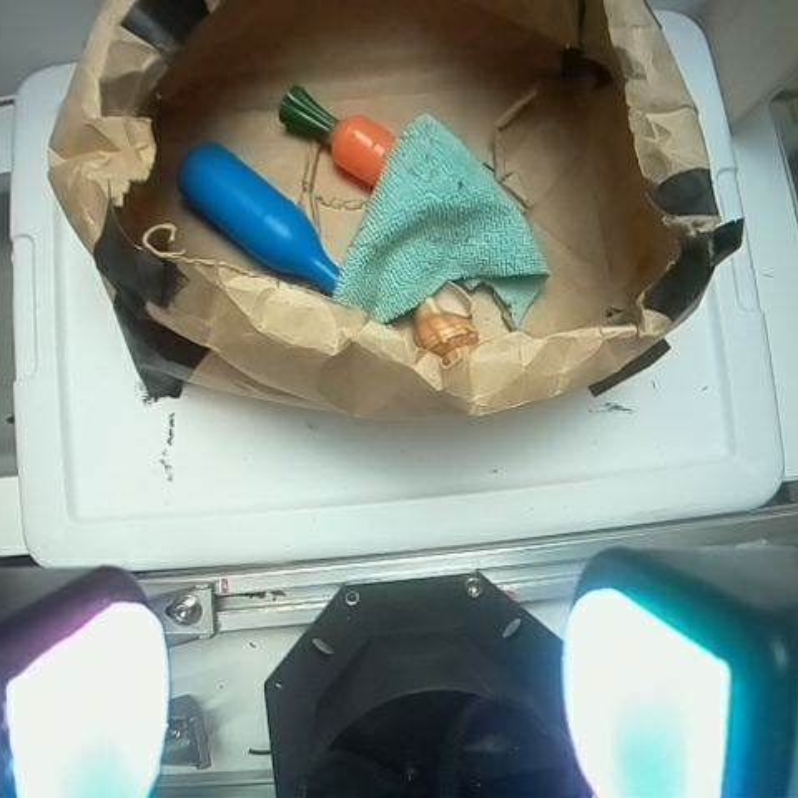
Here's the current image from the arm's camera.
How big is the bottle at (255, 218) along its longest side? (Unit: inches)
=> 4.1
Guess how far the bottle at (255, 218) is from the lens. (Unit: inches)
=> 11.0
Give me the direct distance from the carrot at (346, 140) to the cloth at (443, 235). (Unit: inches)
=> 3.1
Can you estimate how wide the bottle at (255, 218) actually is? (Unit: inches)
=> 1.4
